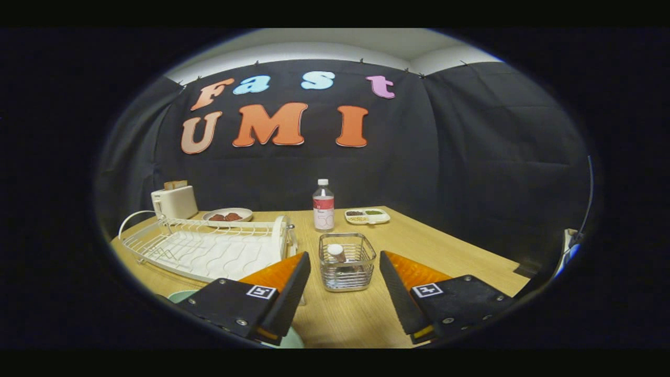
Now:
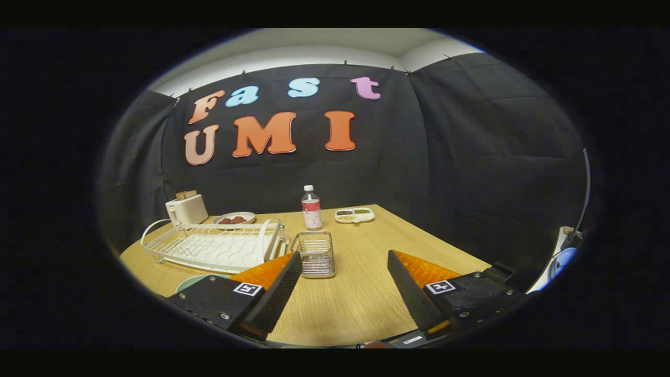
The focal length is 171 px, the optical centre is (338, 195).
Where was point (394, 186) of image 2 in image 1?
[403, 188]
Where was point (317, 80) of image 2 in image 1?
[332, 75]
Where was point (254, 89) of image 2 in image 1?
[266, 78]
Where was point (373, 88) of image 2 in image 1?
[388, 87]
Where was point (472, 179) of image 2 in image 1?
[483, 184]
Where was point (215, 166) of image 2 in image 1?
[212, 156]
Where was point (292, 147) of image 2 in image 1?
[299, 140]
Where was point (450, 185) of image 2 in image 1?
[460, 189]
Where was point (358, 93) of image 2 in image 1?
[373, 91]
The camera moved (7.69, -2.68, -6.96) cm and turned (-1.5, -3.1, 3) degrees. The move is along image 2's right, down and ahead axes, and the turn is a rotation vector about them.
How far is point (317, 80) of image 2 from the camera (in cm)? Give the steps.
Same point in image 1: (332, 75)
Lens distortion: too large to triangulate
Estimated depth ≈ 73.4 cm
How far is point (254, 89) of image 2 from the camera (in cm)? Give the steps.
Same point in image 1: (266, 78)
Lens distortion: too large to triangulate
Estimated depth ≈ 69.1 cm
